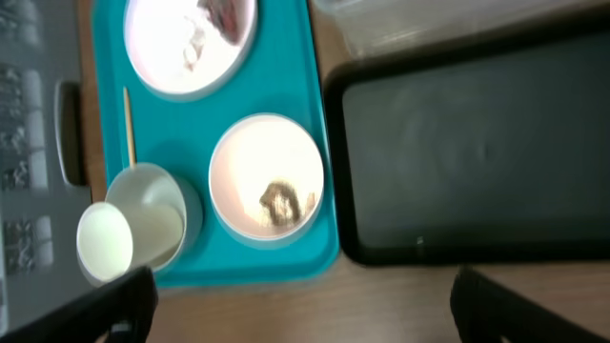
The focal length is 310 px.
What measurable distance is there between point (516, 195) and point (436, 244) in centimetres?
8.1

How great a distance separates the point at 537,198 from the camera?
265 millimetres

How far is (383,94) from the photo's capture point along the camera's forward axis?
30.9 centimetres

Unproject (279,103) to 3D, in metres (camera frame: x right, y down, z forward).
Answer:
(-0.025, -0.074, 0.345)

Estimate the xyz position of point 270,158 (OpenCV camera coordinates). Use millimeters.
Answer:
(-34, -12, 328)

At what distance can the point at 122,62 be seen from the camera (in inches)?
16.57

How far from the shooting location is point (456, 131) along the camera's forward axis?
0.286 meters

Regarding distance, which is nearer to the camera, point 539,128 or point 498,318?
point 498,318

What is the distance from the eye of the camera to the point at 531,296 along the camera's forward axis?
0.268m

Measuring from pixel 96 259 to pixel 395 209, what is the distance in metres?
0.303

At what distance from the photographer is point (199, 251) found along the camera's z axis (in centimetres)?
37.5

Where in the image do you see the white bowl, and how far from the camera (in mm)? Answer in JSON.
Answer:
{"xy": [267, 181], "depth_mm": 327}

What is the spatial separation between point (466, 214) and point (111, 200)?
383 mm

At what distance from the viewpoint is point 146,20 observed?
390 millimetres

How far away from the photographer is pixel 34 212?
0.373m

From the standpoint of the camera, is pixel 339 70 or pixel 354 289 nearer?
pixel 339 70

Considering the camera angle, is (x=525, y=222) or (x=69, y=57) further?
(x=69, y=57)

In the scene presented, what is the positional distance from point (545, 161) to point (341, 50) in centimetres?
21.4
